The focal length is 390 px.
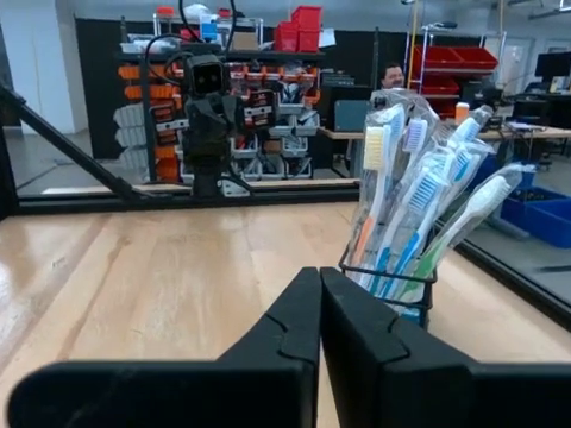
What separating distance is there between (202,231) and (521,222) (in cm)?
279.9

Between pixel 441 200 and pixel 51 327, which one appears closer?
pixel 441 200

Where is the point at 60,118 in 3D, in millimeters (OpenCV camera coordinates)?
(-2521, -1070, 4224)

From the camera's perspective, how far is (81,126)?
4.345 m

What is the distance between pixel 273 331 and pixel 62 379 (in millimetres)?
38

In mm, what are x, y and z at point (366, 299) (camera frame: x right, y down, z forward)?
(17, 18, 82)

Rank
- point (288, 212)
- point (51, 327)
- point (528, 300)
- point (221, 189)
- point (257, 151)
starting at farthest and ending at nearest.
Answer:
1. point (257, 151)
2. point (221, 189)
3. point (288, 212)
4. point (528, 300)
5. point (51, 327)

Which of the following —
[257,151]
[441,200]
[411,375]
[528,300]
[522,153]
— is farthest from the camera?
[522,153]

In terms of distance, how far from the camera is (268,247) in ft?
1.685

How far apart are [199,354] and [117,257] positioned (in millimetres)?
217

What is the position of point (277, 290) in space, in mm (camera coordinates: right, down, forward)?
(-9, 84, 419)

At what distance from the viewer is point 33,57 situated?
403.8 centimetres

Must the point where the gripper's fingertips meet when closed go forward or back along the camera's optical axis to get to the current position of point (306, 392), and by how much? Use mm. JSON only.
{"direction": "back", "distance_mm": 73}

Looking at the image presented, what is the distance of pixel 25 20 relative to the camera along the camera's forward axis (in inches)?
154.51

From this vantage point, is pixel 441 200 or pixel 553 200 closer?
pixel 441 200

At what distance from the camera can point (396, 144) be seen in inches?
11.82

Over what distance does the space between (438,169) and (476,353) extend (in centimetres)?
16.8

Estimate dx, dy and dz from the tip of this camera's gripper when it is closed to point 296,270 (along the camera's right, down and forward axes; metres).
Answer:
(0.004, 0.049, 0.350)

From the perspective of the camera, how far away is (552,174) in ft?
12.040

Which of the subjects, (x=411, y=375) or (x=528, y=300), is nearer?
(x=411, y=375)

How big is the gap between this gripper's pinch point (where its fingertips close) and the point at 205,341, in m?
0.264

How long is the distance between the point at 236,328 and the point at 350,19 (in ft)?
13.465

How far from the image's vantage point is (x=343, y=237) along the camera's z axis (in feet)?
1.818

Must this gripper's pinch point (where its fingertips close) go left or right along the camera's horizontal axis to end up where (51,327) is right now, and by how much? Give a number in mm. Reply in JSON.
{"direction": "left", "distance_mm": 228}

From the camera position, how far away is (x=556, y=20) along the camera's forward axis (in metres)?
4.069

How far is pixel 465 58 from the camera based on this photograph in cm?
328.8

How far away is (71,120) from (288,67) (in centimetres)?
314.2
